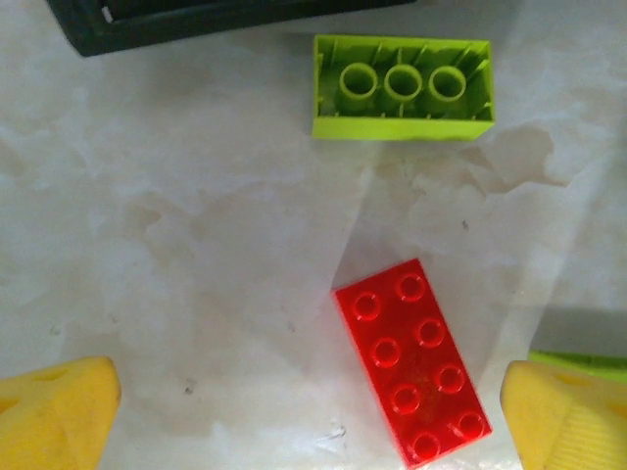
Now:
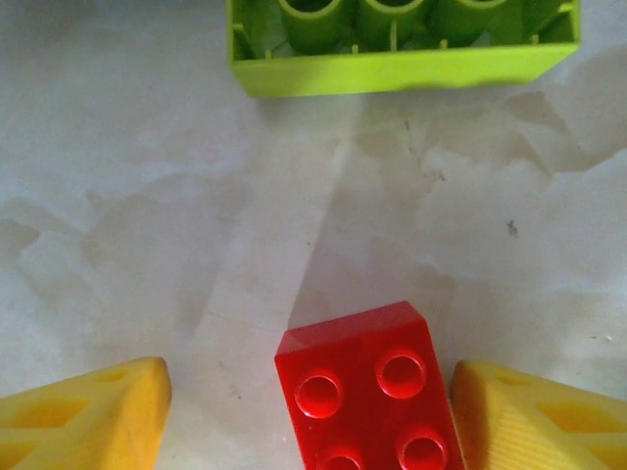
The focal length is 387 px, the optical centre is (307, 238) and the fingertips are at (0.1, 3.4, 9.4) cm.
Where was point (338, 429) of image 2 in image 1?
[379, 326]
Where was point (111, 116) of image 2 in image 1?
[218, 143]
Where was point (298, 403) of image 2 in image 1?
[353, 313]
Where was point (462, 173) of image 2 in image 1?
[436, 191]
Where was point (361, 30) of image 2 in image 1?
[381, 106]
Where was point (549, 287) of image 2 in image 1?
[487, 260]
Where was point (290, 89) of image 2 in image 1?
[343, 134]
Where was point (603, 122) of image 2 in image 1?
[513, 166]
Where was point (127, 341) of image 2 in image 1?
[218, 291]
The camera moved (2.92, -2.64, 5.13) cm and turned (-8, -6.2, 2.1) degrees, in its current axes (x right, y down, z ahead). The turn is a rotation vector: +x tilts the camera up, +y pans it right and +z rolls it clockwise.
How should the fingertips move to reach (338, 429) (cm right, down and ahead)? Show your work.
Match in image 1: (379, 326)
Lens distortion: small
Corrected for the turn = (379, 326) rotated by (8, 6.2, -2.1) degrees = (424, 269)
Parallax in y = 269 − 429 = -160 px
Pixels from centre = 269 − 238 = 31 px
Depth = (focal length × move down − pixels from centre × move ahead) / parallax = (387 × (-2.64) − 31 × 5.13) / (-160) = (-1021.68 − 159.03) / (-160) = -1180.71 / (-160) = 7.4 cm
Right of the camera = (x − centre x) × depth / focal length = (338 − 307) × 7.4 / 387 = 0.6 cm
Down from the camera = (y − centre y) × depth / focal length = (429 − 238) × 7.4 / 387 = 3.7 cm
Offset = (right, down, depth) − fingertips = (0.6, 3.7, 7.4) − (0.1, 3.4, 9.4) = (0.5, 0.3, -2.0) cm
Would closing now pinch that exact spot? yes
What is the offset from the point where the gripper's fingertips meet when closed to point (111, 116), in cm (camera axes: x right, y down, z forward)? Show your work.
Match in image 1: (218, 143)
Lens distortion: small
Corrected for the turn = (218, 143) rotated by (8, 6.2, -2.1) degrees = (254, 88)
Parallax in x = 254 − 111 = 143 px
Pixels from centre = 254 − 307 = -53 px
Depth = (focal length × move right − pixels from centre × move ahead) / parallax = (387 × 2.92 − (-53) × 5.13) / 143 = (1130.04 − (-271.89)) / 143 = 1401.93 / 143 = 9.8 cm
Right of the camera = (x − centre x) × depth / focal length = (111 − 307) × 9.8 / 387 = -5.0 cm
Down from the camera = (y − centre y) × depth / focal length = (116 − 238) × 9.8 / 387 = -3.1 cm
Offset = (right, down, depth) − fingertips = (-5.0, -3.1, 9.8) − (0.1, 3.4, 9.4) = (-5.1, -6.5, 0.4) cm
Would closing now pinch that exact spot? no
